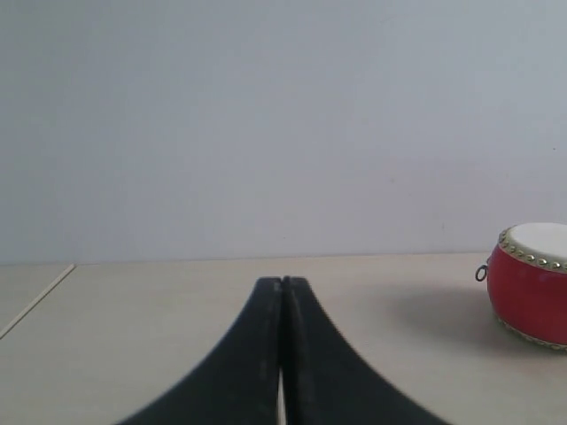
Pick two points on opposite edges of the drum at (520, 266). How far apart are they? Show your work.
Physical size ≈ 12.2 cm
Edges: (520, 224), (520, 335)
Apparent size = 335 - 224 = 111 px
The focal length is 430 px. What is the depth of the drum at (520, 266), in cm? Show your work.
Depth = focal length * physical size / apparent size = 430 * 12.2 / 111 = 47.3 cm
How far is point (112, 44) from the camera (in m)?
0.579
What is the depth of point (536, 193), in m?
0.655
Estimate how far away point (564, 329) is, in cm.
44.2
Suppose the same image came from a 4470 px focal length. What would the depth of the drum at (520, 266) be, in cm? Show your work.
Depth = focal length * physical size / apparent size = 4470 * 12.2 / 111 = 491.3 cm
